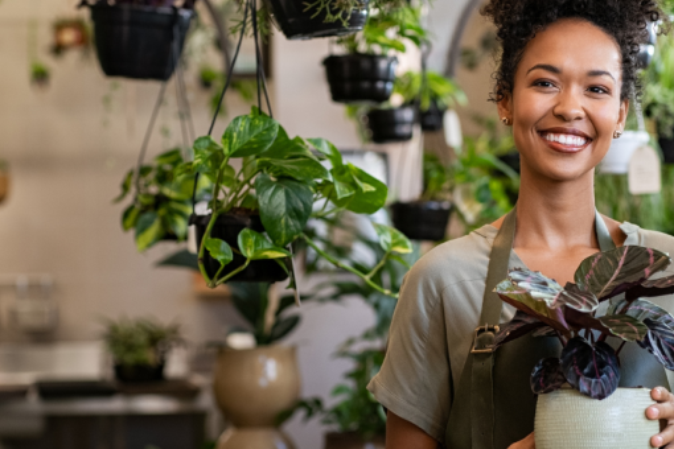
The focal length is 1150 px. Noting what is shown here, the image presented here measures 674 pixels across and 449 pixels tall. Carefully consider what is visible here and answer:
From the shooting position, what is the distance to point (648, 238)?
1499 mm

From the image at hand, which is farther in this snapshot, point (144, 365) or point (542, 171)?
point (144, 365)

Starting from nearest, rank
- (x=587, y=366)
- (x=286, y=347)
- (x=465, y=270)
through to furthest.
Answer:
1. (x=587, y=366)
2. (x=465, y=270)
3. (x=286, y=347)

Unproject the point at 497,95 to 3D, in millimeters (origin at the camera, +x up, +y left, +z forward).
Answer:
(171, -213, 1525)

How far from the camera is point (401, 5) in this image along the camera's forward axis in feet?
6.60

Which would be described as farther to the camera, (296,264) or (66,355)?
(66,355)

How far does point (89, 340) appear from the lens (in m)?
7.25

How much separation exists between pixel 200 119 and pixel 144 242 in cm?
492

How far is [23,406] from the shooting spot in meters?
6.08

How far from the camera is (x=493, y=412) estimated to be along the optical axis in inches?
55.1

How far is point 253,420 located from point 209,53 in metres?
4.26

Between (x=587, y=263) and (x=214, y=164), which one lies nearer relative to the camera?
(x=587, y=263)

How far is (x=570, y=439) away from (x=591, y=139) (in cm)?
38

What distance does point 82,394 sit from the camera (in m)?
6.26

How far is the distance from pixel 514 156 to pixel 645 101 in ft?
1.31

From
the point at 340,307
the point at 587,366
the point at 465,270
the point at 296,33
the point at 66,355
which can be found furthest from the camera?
the point at 66,355

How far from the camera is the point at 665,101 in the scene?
324 centimetres

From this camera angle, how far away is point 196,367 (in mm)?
6887

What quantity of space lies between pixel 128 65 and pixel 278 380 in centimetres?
104

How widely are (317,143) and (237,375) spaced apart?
128cm

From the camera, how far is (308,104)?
154 inches

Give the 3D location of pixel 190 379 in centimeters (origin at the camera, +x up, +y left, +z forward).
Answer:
(-87, 82, 648)

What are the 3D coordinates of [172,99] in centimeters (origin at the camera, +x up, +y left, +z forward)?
(79, 104, 733)
